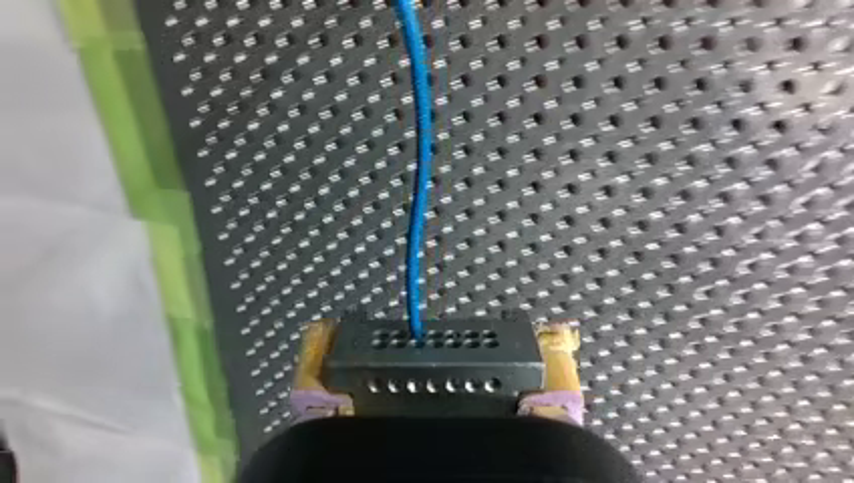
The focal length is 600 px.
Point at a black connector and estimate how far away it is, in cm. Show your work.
Pixel: (434, 369)
Edge pixels: (323, 364), (542, 364)
Size in the image = 542 − 323 = 219 px
Actual size ≈ 4.1 cm
Distance = focal length × actual size / size in the image = 600 × 4.1 / 219 = 11.2 cm
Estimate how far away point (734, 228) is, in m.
0.33
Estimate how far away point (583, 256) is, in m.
0.36
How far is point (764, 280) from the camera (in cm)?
34.8
